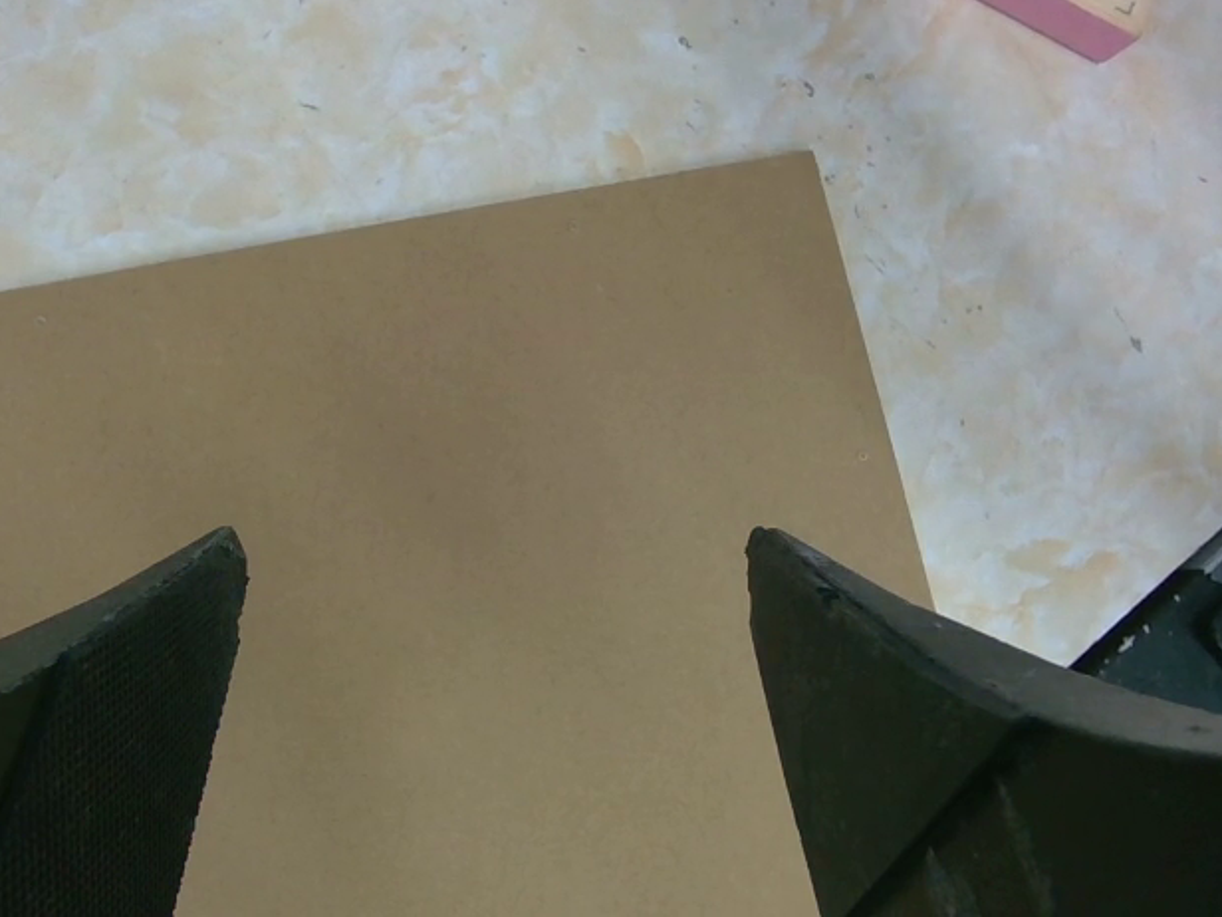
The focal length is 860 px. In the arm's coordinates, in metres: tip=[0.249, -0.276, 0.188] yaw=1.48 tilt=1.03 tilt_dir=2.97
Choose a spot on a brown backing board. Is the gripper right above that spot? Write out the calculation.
Brown backing board: pixel (490, 405)
Spot straight below the gripper: (433, 565)
Gap right in the image ≈ 0.021 m
Gap up in the image ≈ 0.060 m
Image right, in the arm's axes = (cos(yaw), sin(yaw)) = (cos(1.48), sin(1.48)) = (0.091, 0.996)
Image up, in the arm's axes = (-sin(yaw), cos(yaw)) = (-0.996, 0.091)
Move = gap right × image right + gap up × image up = 0.021 × (0.091, 0.996) + 0.060 × (-0.996, 0.091) = (-0.058, 0.026) m
New position = tip + move = (0.249, -0.276) + (-0.058, 0.026) = (0.191, -0.250) m
Length of the move = √((-0.058)² + 0.026²) = 0.064 m
Lined up (within 0.02 m)? 0.064 ≥ 0.02, so no
